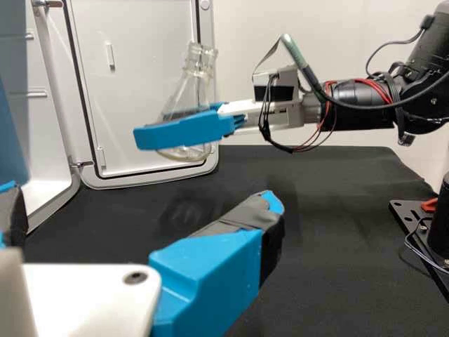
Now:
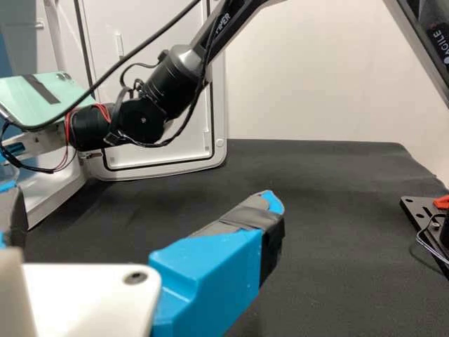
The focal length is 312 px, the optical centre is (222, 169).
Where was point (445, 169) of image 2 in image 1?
[433, 172]
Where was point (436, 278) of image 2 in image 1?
[425, 281]
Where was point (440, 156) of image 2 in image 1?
[427, 159]
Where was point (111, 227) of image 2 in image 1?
[103, 235]
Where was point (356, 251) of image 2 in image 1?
[346, 255]
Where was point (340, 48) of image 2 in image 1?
[329, 54]
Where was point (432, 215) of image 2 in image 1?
[420, 218]
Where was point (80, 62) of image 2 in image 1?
[71, 71]
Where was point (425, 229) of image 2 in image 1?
[413, 232]
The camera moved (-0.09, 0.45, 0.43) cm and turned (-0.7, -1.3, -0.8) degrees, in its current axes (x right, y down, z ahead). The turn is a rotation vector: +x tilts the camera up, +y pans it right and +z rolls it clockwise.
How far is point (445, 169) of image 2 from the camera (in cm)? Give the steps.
In image 1: (433, 172)
Lens distortion: too large to triangulate
Depth ≈ 78.4 cm
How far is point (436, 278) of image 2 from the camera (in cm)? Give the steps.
In image 1: (425, 281)
Lens distortion: too large to triangulate
Depth ≈ 35.0 cm
